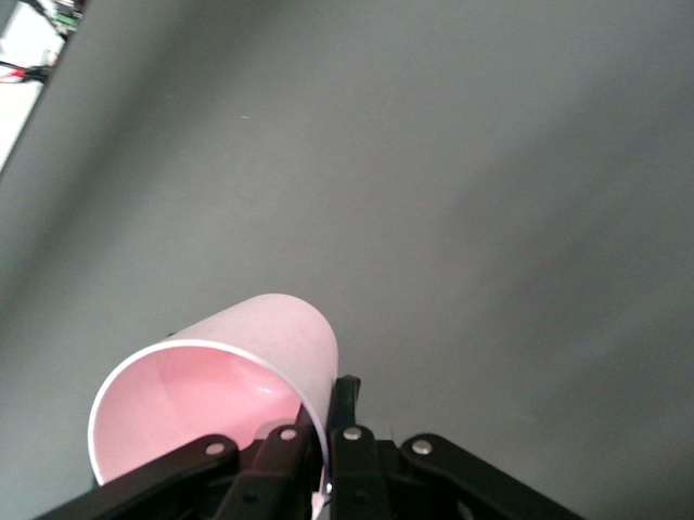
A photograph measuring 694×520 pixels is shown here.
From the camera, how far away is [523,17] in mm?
476

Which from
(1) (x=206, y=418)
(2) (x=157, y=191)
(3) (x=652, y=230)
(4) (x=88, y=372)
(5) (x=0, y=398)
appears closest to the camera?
(1) (x=206, y=418)

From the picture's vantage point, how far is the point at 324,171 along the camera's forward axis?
0.566 meters

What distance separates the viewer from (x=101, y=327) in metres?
0.700

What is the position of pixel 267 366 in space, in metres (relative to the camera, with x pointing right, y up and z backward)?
(-0.027, -0.034, -0.136)

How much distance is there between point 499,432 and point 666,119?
48.8 centimetres

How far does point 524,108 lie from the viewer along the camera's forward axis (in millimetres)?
506

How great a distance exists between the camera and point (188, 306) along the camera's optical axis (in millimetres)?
663

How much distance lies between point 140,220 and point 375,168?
0.362 metres

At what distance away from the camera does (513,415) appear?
644mm

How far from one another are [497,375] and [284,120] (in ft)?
1.561

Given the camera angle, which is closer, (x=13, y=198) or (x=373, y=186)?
(x=373, y=186)

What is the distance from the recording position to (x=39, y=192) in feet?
2.086

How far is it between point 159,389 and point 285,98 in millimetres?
452

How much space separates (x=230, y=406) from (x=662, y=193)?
564 millimetres

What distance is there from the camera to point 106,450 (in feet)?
0.498

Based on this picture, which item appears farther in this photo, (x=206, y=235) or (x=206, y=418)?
(x=206, y=235)

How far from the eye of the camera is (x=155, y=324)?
68.3cm

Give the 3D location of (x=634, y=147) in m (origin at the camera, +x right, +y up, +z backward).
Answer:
(0.345, 0.138, -0.503)

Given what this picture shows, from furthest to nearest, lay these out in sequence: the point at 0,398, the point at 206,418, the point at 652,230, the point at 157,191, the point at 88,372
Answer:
the point at 0,398 → the point at 88,372 → the point at 157,191 → the point at 652,230 → the point at 206,418

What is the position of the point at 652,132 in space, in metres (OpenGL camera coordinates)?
(0.360, 0.154, -0.495)

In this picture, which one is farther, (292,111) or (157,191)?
(157,191)

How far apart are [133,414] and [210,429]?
4.0cm
